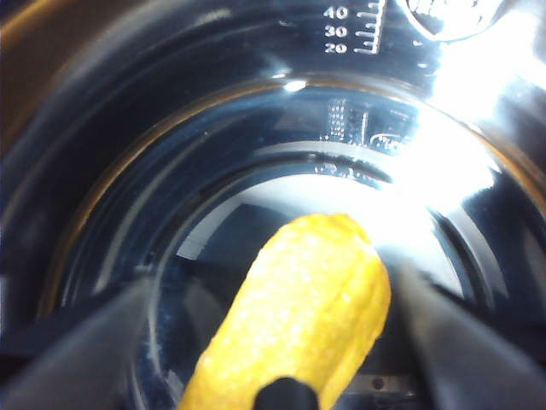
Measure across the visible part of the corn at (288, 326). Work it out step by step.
True size ≈ 3.5 cm
Edges: (235, 297), (358, 366)
Apparent size = √((358 − 235)² + (366 − 297)²) = 141 px
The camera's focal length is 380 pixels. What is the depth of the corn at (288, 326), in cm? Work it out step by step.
Depth = focal length × true size / apparent size = 380 × 3.5 / 141 = 9.4 cm
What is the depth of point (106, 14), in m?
0.101
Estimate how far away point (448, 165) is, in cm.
14.0
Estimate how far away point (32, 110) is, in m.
0.108
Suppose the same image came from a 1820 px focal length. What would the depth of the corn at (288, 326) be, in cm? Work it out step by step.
Depth = focal length × true size / apparent size = 1820 × 3.5 / 141 = 45.2 cm
